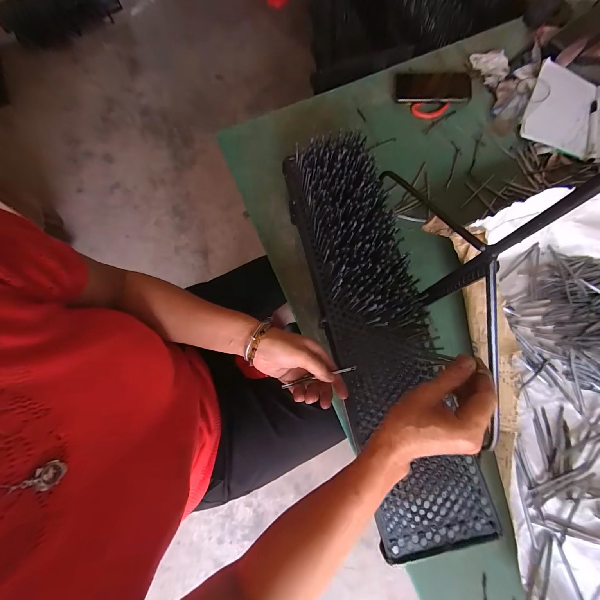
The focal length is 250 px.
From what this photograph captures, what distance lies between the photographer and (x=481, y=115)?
1.842 feet

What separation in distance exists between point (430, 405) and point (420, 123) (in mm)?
598

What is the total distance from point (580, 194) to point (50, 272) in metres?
0.404

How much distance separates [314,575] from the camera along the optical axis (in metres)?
0.231

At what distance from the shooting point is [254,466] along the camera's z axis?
42.5 centimetres

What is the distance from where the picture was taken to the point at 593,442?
1.319 ft

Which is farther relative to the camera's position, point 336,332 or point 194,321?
point 336,332

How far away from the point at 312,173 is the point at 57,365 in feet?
1.258

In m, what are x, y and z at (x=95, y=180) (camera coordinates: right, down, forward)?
(-0.994, -0.578, 1.236)

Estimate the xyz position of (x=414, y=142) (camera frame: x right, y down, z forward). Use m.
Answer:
(0.249, -0.342, 0.552)

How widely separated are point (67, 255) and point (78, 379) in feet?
0.427

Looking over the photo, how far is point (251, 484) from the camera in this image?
440mm

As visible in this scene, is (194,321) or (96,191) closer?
(194,321)

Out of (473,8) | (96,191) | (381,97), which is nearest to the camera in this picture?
(381,97)

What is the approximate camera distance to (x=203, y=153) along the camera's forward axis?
1270mm

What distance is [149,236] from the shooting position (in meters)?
1.335

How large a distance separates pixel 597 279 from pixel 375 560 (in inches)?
40.04

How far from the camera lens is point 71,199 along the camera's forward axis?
4.103 feet

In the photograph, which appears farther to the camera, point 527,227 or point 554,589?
point 554,589

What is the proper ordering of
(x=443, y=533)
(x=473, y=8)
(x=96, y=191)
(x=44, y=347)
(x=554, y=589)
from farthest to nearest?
(x=96, y=191), (x=473, y=8), (x=554, y=589), (x=443, y=533), (x=44, y=347)

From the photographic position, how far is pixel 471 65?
593mm

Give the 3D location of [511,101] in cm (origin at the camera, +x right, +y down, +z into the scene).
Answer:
(44.5, -41.7, 53.5)

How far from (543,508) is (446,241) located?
0.435 meters
